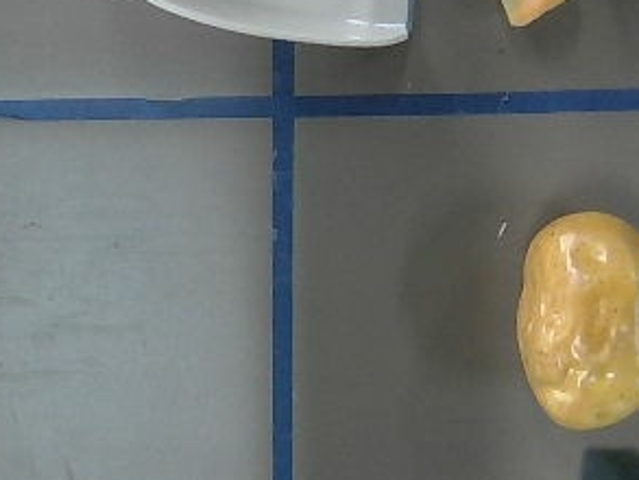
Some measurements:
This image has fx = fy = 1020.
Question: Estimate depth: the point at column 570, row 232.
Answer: ~0.462 metres.

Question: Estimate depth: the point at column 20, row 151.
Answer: ~0.461 metres.

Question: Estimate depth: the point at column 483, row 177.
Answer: ~0.479 metres.

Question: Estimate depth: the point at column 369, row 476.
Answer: ~0.506 metres.

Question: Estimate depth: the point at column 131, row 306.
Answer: ~0.480 metres.

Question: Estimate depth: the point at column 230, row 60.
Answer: ~0.460 metres.

